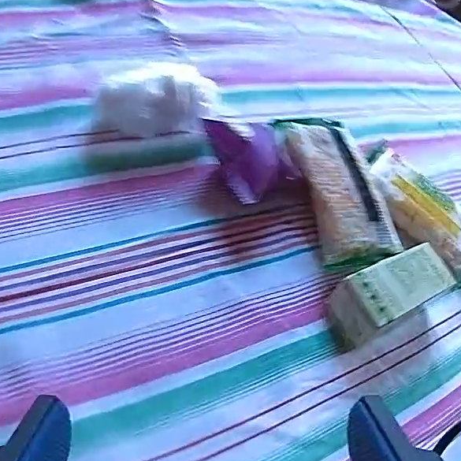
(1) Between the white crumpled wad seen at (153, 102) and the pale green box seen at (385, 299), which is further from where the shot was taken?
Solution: The white crumpled wad is the farther one.
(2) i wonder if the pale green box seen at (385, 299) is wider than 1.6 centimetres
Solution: Yes
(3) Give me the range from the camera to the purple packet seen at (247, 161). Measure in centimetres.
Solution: 25.8 centimetres, roughly.
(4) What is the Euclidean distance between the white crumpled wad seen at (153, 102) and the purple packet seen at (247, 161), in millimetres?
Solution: ~63 millimetres
